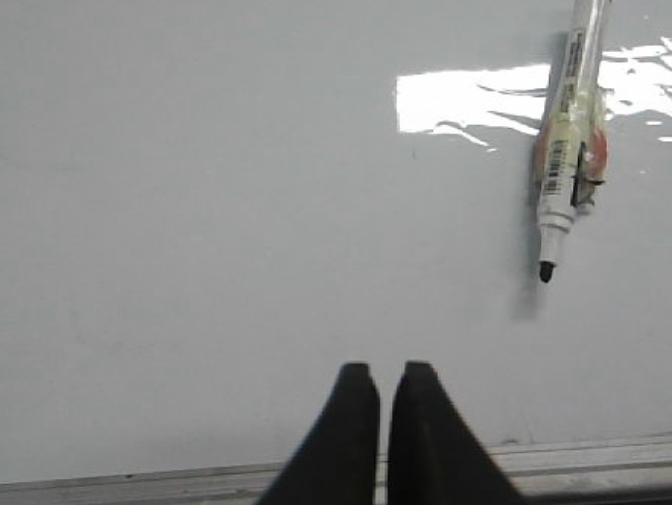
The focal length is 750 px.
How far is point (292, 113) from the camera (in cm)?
32.7
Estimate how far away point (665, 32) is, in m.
0.346
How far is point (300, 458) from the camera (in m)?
0.085
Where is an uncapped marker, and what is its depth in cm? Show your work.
Pixel: (569, 128)
Edges: (542, 127), (603, 129)
Span in pixels = sqrt((603 - 542)**2 + (129 - 127)**2) = 61 px
Real span ~ 2.4 cm
Distance from the camera = focal length * real span / span in pixels = 750 * 2.4 / 61 = 29.5 cm
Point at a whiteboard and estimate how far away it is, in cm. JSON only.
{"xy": [126, 172], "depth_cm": 31.5}
